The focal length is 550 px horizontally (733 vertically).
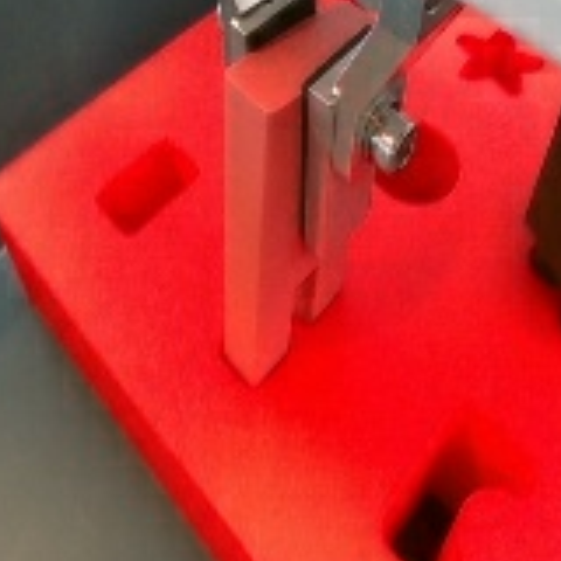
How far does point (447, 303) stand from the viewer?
178 mm

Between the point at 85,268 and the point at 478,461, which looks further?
the point at 85,268

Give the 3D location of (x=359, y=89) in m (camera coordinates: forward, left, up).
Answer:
(0.115, -0.016, 0.030)

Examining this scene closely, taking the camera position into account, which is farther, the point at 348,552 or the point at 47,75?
the point at 47,75

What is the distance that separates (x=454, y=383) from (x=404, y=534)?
5.2 centimetres

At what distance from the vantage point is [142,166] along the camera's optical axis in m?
0.218

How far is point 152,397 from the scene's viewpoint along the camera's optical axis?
0.164 metres

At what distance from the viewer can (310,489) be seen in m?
0.149

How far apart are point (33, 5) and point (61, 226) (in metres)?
0.097

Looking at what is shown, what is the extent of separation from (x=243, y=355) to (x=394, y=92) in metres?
0.073

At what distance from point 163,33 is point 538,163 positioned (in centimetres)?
19.9

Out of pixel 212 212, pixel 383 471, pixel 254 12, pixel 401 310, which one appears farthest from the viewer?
pixel 212 212

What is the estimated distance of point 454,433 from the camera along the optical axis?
16.5cm

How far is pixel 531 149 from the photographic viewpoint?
214 mm

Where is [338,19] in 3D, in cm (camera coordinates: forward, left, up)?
(13.2, -1.4, 4.7)

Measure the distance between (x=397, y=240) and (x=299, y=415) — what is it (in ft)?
0.205

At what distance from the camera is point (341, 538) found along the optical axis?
0.142 meters

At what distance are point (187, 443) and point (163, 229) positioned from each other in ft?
0.215

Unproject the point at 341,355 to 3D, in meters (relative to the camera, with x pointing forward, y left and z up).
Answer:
(0.170, -0.019, -0.018)

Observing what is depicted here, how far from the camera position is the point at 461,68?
0.240 metres

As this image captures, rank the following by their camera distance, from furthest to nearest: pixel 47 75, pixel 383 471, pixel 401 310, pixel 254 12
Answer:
pixel 47 75, pixel 401 310, pixel 383 471, pixel 254 12

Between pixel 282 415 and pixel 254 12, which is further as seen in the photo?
pixel 282 415

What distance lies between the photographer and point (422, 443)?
155 mm
